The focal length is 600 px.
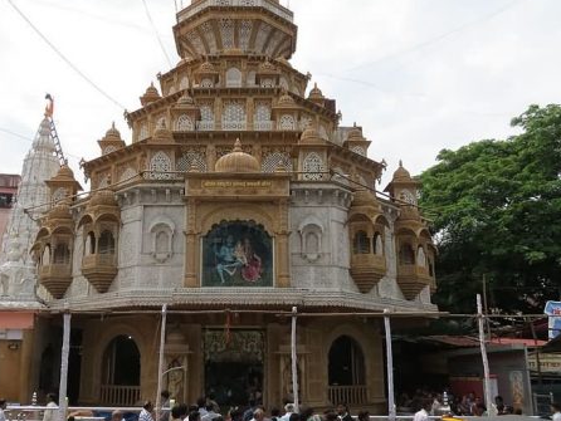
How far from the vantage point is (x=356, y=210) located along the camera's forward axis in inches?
863

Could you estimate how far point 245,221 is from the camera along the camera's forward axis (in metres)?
20.8

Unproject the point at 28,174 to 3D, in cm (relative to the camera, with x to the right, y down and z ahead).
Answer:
(-1602, -233, 3679)

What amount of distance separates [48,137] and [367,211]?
25.4 m

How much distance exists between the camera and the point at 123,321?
2113 cm

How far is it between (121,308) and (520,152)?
869 inches

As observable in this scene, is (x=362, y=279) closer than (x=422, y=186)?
Yes

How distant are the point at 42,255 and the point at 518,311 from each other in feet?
77.2

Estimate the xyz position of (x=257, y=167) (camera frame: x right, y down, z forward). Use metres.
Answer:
(-0.86, -1.54, 21.52)

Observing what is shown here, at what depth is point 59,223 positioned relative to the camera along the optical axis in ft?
74.2

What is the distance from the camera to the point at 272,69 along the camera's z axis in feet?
87.1

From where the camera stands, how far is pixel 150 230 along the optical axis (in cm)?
2089

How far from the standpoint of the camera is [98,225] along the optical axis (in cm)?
2134

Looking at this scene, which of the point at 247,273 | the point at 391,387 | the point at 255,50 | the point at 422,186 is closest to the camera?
the point at 391,387

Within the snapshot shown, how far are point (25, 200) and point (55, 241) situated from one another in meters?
15.3

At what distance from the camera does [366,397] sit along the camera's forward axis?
69.7ft

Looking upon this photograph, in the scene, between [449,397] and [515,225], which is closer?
[449,397]

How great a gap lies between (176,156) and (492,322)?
49.3 ft

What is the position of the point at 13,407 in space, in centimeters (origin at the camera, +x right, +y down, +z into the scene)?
(-570, 422, 1228)

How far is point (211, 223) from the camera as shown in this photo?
67.6ft

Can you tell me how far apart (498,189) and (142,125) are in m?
17.4

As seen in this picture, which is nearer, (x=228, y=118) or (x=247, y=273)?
(x=247, y=273)

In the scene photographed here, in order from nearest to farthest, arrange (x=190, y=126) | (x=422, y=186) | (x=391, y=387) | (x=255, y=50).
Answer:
(x=391, y=387), (x=190, y=126), (x=255, y=50), (x=422, y=186)
